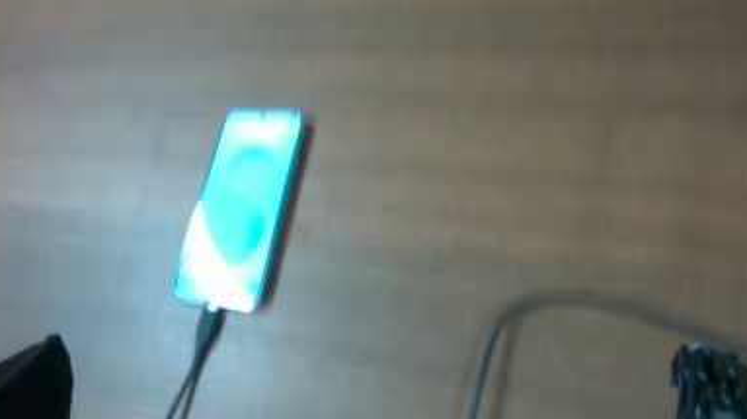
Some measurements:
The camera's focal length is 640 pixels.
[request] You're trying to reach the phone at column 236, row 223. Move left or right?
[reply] left
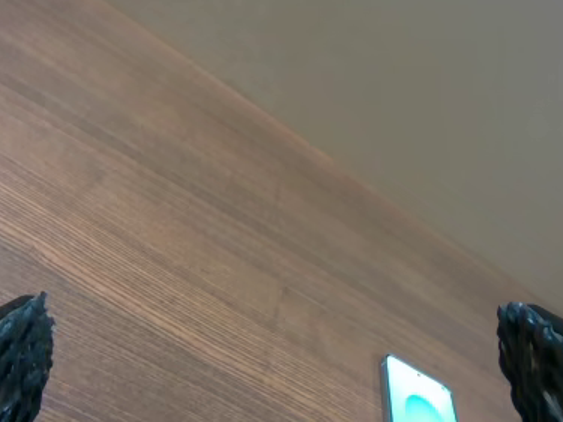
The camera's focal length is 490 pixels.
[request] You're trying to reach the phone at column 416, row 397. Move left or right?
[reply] right
